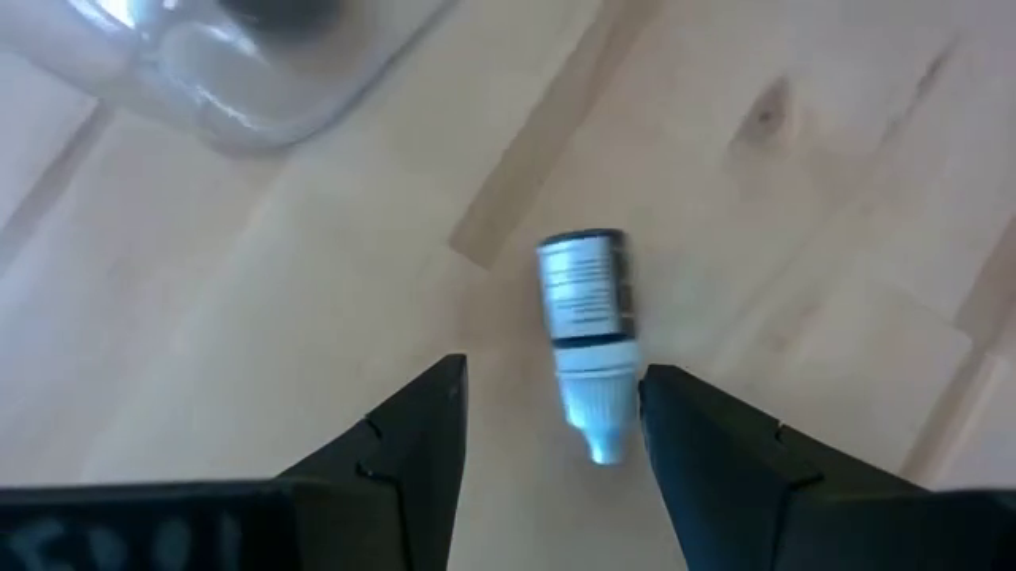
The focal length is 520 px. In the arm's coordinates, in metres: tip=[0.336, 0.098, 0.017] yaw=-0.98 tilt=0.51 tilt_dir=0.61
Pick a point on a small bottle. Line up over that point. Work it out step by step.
Small bottle: at (583, 256)
Spot straight below the gripper: (559, 380)
Error right in the picture ≈ 0.005 m
Error up in the picture ≈ 0.026 m
Picture right, in the arm's axes = (cos(yaw), sin(yaw)) = (cos(-0.98), sin(-0.98)) = (0.557, -0.830)
Picture up, in the arm's axes = (-sin(yaw), cos(yaw)) = (0.830, 0.557)
Move = error right × picture right + error up × picture up = 0.005 × (0.557, -0.830) + 0.026 × (0.830, 0.557) = (0.024, 0.010) m
New position = tip + move = (0.336, 0.098) + (0.024, 0.010) = (0.360, 0.108) m
Distance to move = √(0.024² + 0.010²) = 0.026 m
Lined up before moving (within 0.02 m)? 0.026 ≥ 0.02, so no
